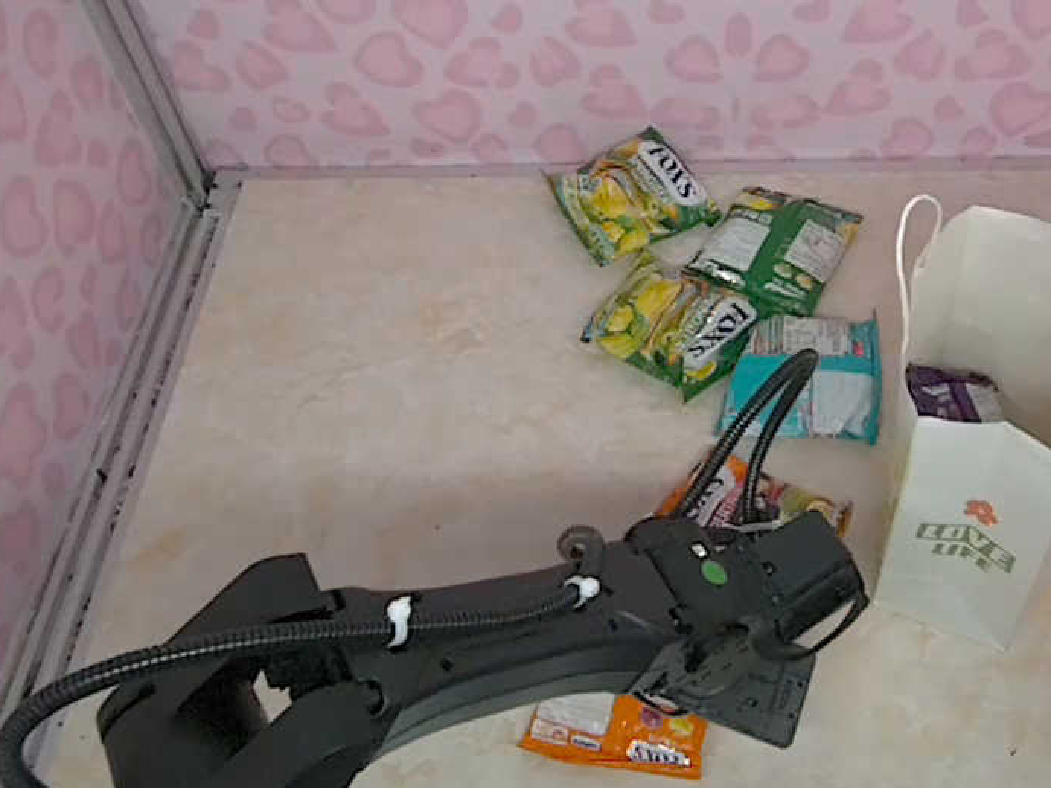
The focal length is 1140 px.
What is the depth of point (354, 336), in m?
1.091
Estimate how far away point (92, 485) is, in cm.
103.9
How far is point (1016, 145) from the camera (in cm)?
125.3
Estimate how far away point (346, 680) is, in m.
0.448
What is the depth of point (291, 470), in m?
0.997
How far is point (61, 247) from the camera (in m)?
1.026
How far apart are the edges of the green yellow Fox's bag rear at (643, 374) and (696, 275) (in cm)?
10.7
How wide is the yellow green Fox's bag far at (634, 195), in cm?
14.2
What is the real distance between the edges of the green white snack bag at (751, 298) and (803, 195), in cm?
12.6
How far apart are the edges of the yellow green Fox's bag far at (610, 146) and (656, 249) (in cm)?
12.8
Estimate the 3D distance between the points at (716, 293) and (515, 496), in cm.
26.3
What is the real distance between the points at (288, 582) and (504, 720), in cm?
44.4
